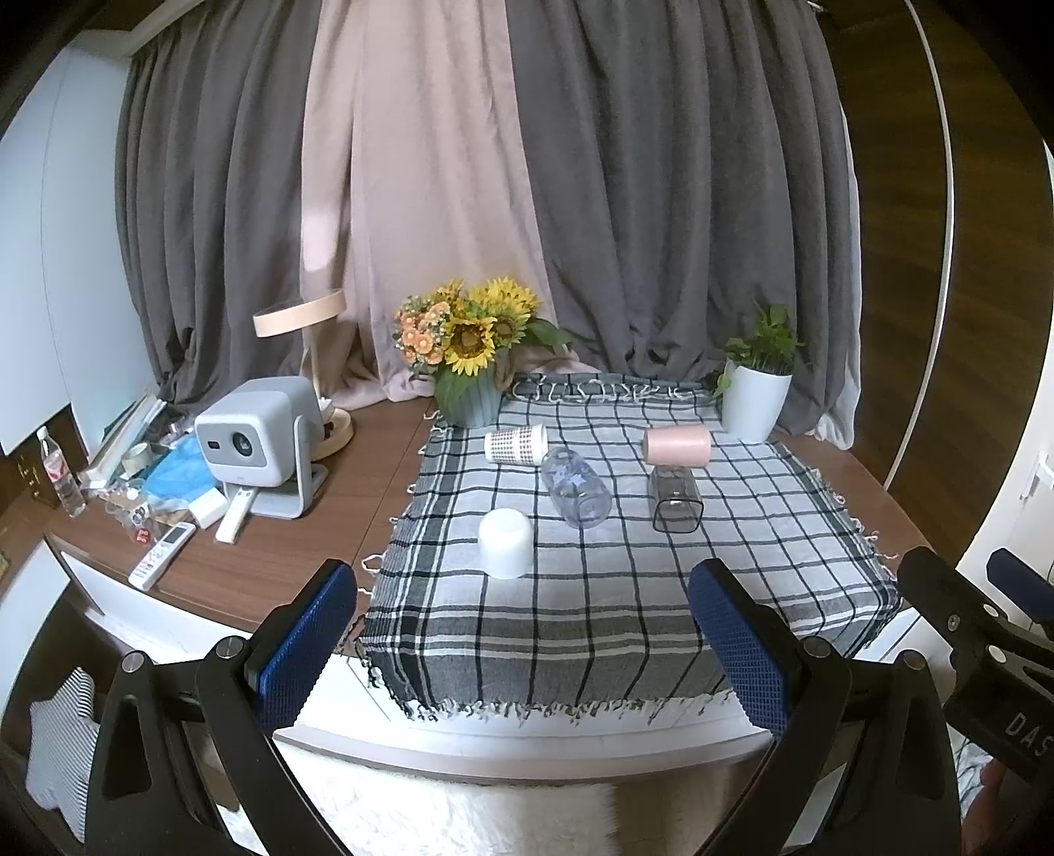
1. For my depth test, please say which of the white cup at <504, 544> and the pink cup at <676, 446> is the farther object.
the pink cup
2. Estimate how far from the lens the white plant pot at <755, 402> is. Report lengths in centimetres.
66.4 centimetres
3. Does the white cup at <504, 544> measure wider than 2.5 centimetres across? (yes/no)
yes
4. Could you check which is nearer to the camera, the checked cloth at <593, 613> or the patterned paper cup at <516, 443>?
the checked cloth
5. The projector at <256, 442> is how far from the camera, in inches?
17.7 inches
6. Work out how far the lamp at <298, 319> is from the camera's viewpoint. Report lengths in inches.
21.4 inches
